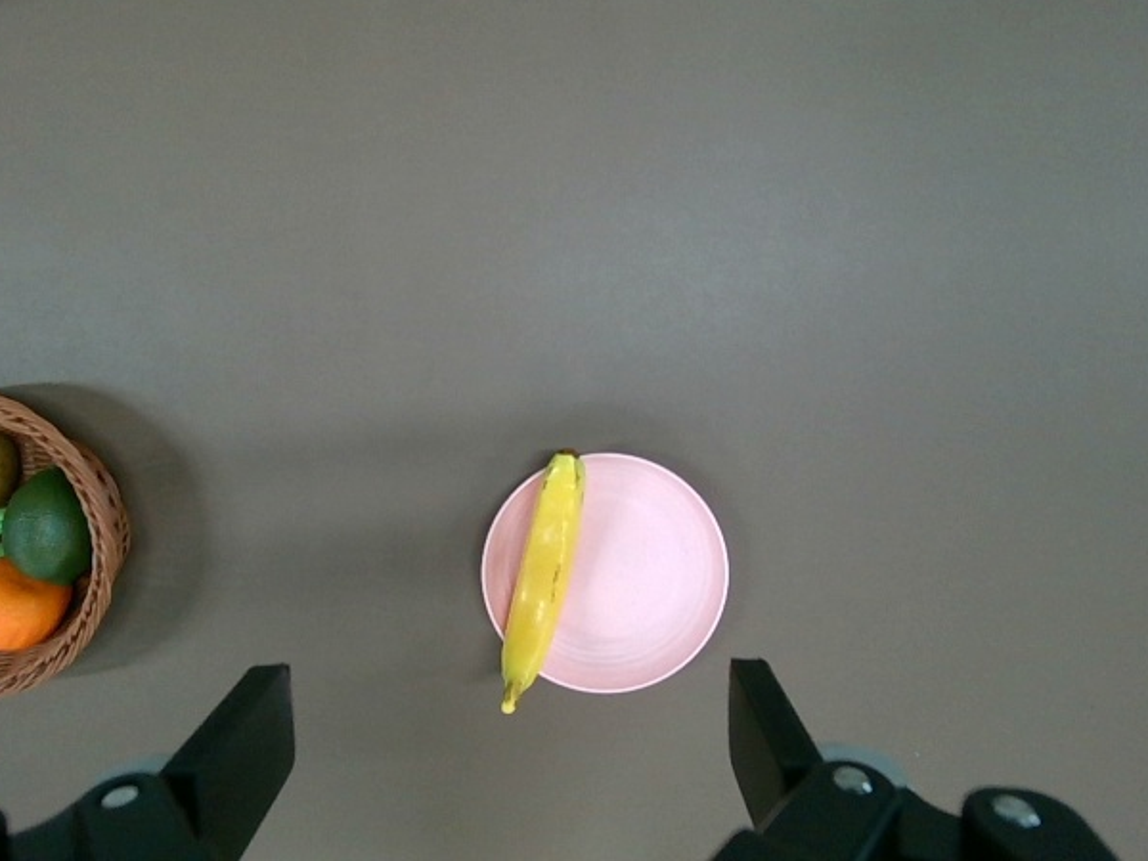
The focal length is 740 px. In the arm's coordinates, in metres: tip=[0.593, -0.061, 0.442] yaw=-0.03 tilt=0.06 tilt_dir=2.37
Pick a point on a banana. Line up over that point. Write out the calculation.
Banana: pixel (544, 574)
Spot straight below the gripper: (567, 438)
Error right in the image ≈ -0.018 m
Error up in the image ≈ -0.100 m
Image right, in the arm's axes = (cos(yaw), sin(yaw)) = (cos(-0.03), sin(-0.03)) = (1.000, -0.030)
Image up, in the arm's axes = (-sin(yaw), cos(yaw)) = (0.030, 1.000)
Move = error right · image right + error up · image up = -0.018 · (1.000, -0.030) + (-0.100) · (0.030, 1.000) = (-0.021, -0.099) m
Target = tip + move = (0.593, -0.061) + (-0.021, -0.099) = (0.572, -0.160) m
Distance to move = √((-0.021)² + (-0.099)²) = 0.101 m
Lined up to begin with (within 0.02 m)? 0.101 ≥ 0.02, so no
